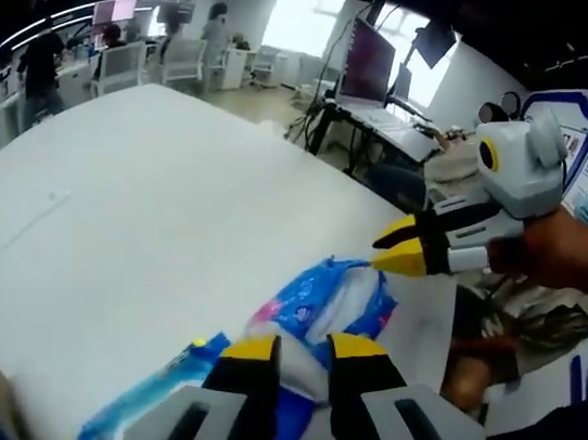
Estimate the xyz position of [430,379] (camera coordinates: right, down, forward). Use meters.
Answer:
(0.162, 0.190, 0.188)

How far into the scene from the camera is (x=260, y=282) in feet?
0.79

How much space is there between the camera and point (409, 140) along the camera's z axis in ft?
1.68

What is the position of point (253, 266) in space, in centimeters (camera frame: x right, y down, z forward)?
(-4.6, 5.1, 25.1)

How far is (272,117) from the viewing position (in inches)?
106.35

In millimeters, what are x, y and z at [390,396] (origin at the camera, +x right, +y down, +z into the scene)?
(30, 56, 52)

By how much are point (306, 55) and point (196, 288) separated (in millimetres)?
4731

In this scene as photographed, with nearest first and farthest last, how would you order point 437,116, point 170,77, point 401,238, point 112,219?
point 401,238 < point 112,219 < point 170,77 < point 437,116

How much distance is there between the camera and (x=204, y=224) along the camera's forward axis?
27.4 centimetres

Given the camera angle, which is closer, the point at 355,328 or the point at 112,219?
the point at 355,328

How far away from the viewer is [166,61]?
5.996 feet

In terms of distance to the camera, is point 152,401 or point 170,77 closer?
point 152,401

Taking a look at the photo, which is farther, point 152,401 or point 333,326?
point 333,326

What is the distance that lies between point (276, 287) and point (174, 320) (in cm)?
11.4

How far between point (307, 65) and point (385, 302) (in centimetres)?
459.1

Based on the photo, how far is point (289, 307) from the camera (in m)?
0.18

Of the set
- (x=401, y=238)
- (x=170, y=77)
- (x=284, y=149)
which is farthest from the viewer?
(x=170, y=77)

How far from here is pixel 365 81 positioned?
20.94 inches

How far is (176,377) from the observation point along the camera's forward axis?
0.12 m

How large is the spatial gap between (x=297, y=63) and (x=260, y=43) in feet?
2.79

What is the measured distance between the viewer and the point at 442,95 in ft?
9.75

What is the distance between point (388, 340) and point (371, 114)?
541 millimetres

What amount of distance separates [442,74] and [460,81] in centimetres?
36.2
